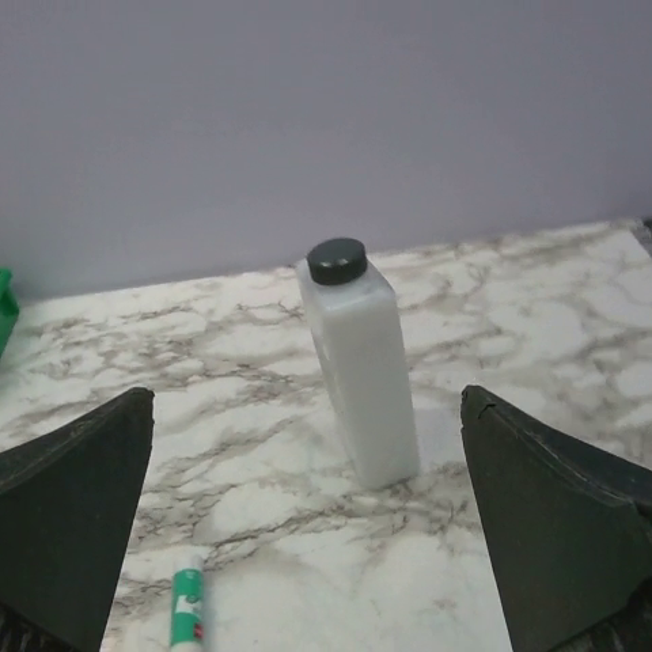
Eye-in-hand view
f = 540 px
- estimated width of the black cap near (337, 261): 1.3 in
- camera-to-black cap near (337, 261) distance: 12.0 in
- the bare marble near (565, 319) depth value: 19.7 in
- the green-and-white glue stick near (185, 632) depth: 12.3 in
